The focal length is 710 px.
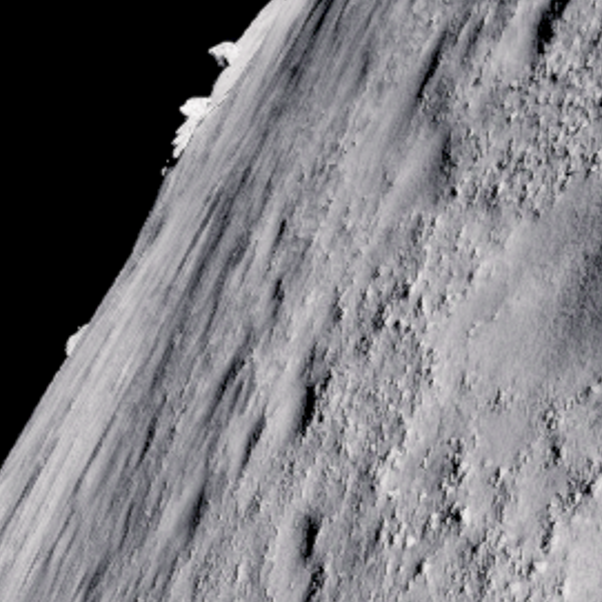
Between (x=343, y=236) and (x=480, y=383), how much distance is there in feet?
11.4

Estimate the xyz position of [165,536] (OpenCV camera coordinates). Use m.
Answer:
(-1.55, 2.70, 7.74)

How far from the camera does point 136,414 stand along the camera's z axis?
13252mm

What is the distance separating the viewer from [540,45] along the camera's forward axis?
17.5ft

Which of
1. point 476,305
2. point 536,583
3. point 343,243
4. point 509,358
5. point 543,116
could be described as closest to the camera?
point 536,583

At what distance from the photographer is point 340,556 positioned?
429cm

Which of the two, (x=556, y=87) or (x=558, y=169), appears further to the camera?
(x=556, y=87)

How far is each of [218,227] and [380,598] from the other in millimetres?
12205

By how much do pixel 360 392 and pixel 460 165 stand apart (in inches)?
72.1

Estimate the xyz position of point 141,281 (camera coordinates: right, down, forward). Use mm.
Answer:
(-7559, -812, 33009)

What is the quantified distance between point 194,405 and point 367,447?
16.7ft

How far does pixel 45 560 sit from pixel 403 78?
12.6 m

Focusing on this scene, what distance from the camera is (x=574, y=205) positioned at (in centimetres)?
402

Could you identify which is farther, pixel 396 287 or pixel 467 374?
pixel 396 287

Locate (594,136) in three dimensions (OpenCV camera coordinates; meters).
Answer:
(1.57, -0.86, 4.18)

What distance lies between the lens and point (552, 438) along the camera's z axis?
3262 mm

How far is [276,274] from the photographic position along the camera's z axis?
28.9 ft

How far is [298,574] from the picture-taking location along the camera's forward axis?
464cm

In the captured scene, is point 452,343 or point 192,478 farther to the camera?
point 192,478

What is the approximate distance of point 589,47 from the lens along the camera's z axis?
4700mm

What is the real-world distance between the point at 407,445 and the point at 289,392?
2.29 meters

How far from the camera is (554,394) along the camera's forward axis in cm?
340

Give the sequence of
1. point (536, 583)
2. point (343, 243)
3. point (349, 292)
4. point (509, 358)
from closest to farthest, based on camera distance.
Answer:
point (536, 583) < point (509, 358) < point (349, 292) < point (343, 243)
